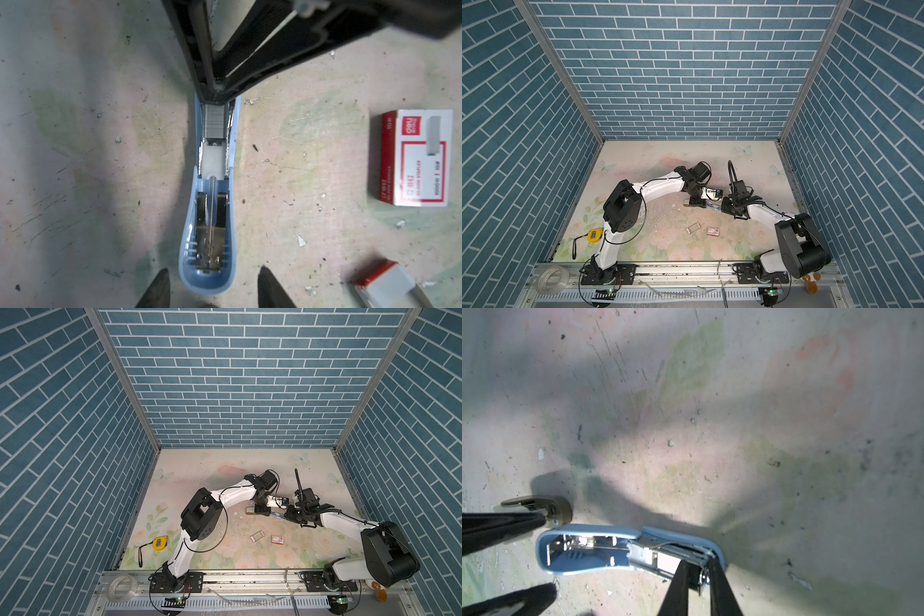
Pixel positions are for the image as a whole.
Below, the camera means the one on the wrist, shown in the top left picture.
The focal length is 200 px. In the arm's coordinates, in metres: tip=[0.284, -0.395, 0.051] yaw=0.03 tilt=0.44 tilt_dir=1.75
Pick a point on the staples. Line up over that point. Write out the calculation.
Staples: at (214, 125)
Spot straight below the gripper: (212, 266)
Error right in the image: about 0.001 m
Error up in the image: about 0.068 m
Image right, in the arm's axes = (cos(yaw), sin(yaw)) = (cos(0.03), sin(0.03)) = (1.000, 0.030)
Image up, in the arm's axes = (-sin(yaw), cos(yaw)) = (-0.030, 1.000)
Move = error right * image right + error up * image up = 0.001 * (1.000, 0.030) + 0.068 * (-0.030, 1.000) = (-0.001, 0.068) m
New position = tip + move = (0.284, -0.395) + (-0.001, 0.068) = (0.283, -0.327) m
Length of the move = sqrt((-0.001)^2 + 0.068^2) = 0.068 m
Lined up before moving (within 0.02 m)? 0.068 >= 0.02, so no
